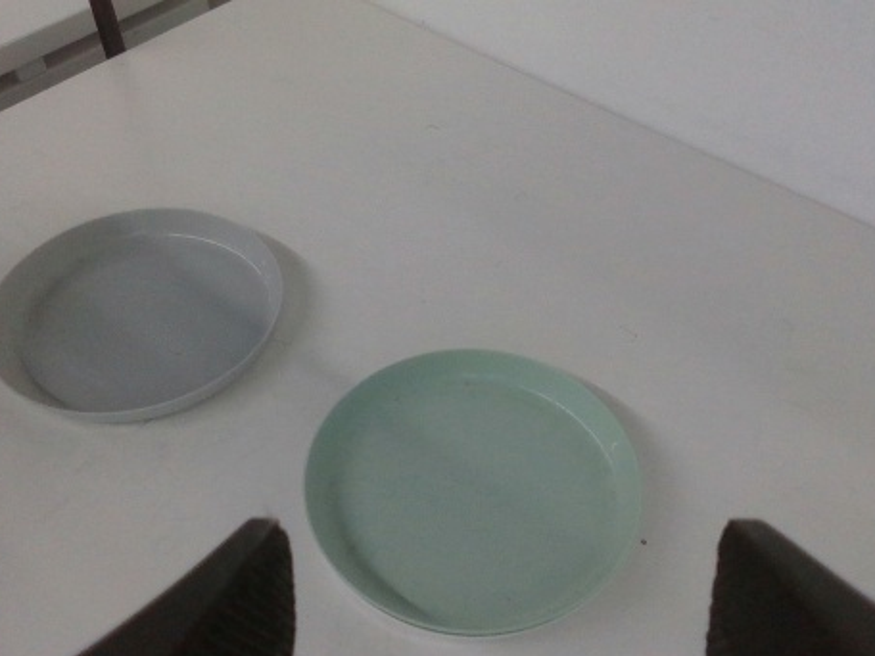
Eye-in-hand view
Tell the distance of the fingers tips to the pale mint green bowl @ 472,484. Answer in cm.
37.4 cm.
